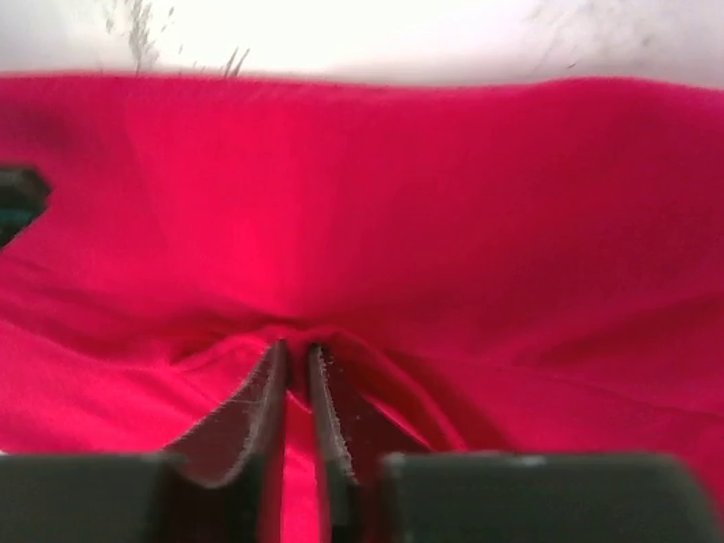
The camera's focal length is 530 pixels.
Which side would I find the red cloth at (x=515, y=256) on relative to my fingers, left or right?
right

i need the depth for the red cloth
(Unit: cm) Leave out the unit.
12.4

